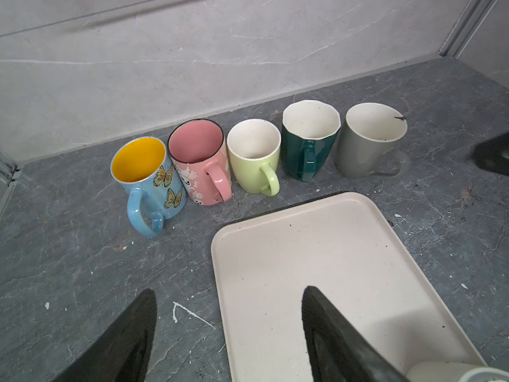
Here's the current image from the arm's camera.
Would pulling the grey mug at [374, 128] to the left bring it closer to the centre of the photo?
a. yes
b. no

a

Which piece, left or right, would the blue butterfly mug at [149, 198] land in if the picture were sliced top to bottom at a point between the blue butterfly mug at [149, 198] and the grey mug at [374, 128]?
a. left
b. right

a

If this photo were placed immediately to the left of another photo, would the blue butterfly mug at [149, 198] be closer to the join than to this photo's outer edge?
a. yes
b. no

b

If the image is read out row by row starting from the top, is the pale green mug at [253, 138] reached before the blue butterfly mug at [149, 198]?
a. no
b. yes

b

